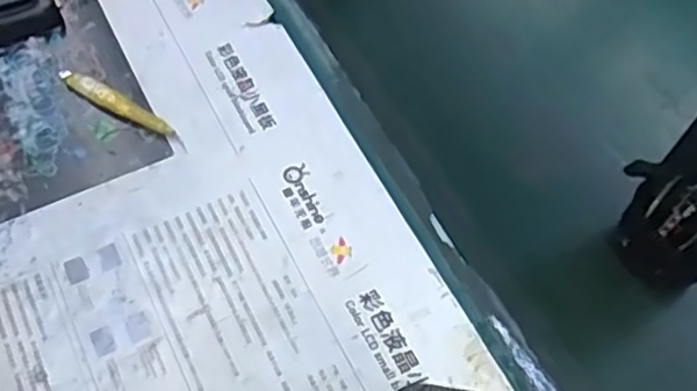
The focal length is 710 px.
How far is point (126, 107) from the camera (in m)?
0.561
